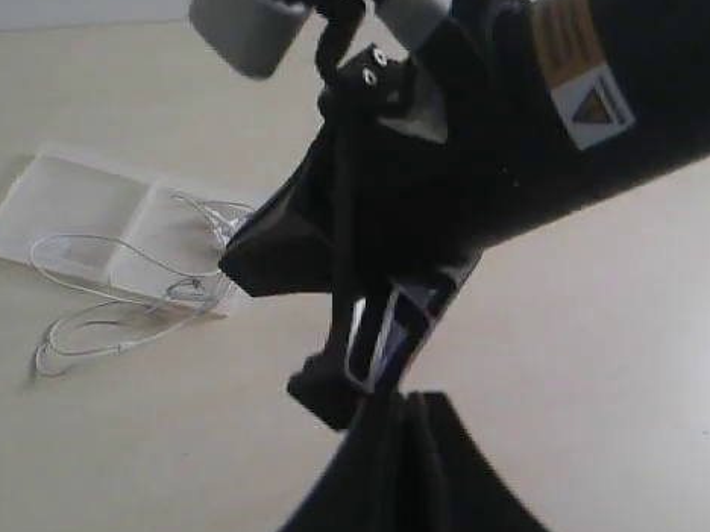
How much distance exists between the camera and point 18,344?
520 mm

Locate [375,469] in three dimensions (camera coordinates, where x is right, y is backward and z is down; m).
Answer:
(0.003, -0.092, 0.025)

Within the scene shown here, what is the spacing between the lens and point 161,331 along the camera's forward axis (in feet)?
1.784

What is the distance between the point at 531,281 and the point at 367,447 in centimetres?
56.1

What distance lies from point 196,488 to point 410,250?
296 millimetres

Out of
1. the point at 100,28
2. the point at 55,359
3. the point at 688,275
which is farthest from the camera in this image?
the point at 100,28

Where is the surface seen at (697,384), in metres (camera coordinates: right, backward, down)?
(0.279, -0.601, 0.096)

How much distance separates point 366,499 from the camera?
85 millimetres

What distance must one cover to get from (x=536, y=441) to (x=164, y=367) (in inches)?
10.63

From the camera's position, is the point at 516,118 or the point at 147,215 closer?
the point at 516,118

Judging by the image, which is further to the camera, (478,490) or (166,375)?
(166,375)

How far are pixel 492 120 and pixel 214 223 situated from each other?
42.0 cm

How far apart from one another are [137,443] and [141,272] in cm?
13.6

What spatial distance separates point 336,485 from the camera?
0.089m

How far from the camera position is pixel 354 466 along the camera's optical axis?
9.3cm

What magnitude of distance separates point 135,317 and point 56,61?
0.949 ft

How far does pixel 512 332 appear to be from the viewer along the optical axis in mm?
599

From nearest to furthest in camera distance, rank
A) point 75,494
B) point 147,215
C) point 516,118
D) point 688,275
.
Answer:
1. point 516,118
2. point 75,494
3. point 147,215
4. point 688,275

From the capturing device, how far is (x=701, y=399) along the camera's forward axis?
0.592 metres

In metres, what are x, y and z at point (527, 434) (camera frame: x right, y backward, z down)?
(0.126, -0.545, 0.123)

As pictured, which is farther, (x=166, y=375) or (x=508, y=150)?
(x=166, y=375)

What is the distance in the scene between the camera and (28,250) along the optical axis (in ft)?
1.854

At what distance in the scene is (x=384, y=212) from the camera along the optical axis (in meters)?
0.247
